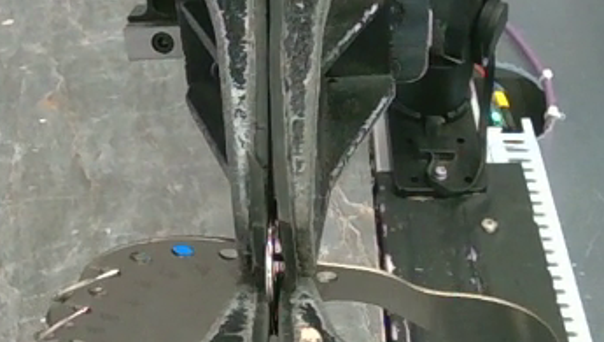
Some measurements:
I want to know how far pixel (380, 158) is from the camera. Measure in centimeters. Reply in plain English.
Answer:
The scene depth at pixel (380, 158) is 59.4 cm.
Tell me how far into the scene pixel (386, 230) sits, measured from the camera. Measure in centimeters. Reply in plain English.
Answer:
Along the camera's viewing axis, pixel (386, 230) is 54.6 cm out.
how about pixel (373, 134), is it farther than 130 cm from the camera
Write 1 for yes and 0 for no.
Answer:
0
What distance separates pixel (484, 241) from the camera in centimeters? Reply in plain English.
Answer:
The range from the camera to pixel (484, 241) is 53.7 cm.
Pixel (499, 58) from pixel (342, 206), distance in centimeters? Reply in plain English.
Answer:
Pixel (499, 58) and pixel (342, 206) are 22.1 cm apart.
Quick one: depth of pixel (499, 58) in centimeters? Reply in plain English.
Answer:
The distance between the lens and pixel (499, 58) is 67.2 cm.
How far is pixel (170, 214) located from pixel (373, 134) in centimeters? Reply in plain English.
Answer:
The Euclidean distance from pixel (170, 214) to pixel (373, 134) measures 17.5 cm.
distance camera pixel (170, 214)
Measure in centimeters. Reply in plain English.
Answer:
The camera is separated from pixel (170, 214) by 55.3 cm.
